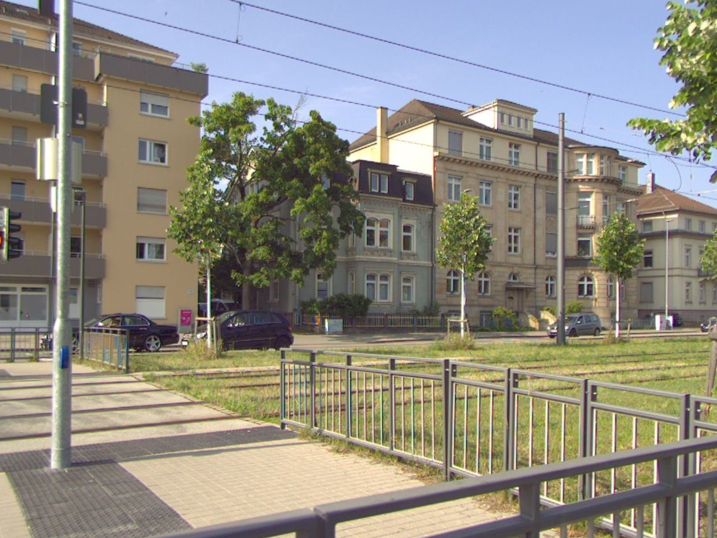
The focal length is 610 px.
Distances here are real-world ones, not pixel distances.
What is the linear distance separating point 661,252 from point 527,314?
2859 cm

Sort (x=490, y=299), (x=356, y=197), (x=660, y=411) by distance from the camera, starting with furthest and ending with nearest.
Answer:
1. (x=490, y=299)
2. (x=356, y=197)
3. (x=660, y=411)

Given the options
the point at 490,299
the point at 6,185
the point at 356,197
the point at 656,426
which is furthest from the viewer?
the point at 490,299

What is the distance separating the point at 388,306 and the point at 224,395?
117 ft

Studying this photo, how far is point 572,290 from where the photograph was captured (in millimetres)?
58097

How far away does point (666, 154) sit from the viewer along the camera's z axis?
23.2ft

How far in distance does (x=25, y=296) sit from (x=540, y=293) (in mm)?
42852

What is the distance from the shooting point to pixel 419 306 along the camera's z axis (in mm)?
48563

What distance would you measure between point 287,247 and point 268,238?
129 cm

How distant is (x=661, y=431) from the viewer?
7.47 m

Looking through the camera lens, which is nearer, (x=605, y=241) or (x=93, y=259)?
(x=605, y=241)

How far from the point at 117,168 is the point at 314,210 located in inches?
452

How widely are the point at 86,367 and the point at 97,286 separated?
2277 cm

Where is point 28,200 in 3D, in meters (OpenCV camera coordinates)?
(-17.45, -3.49, 31.01)

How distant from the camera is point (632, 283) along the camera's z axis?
6543 cm

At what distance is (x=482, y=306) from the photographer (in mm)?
52723

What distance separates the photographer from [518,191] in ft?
183

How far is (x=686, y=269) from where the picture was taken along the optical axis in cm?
7154

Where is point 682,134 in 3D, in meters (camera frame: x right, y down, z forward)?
(3.13, -1.25, 6.23)

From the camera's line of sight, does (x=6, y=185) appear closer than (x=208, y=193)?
No

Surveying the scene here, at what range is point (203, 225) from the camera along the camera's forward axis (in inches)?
693

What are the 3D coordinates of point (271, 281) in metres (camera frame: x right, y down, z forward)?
(-6.11, 0.88, 41.96)

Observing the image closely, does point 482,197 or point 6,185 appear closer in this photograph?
point 6,185
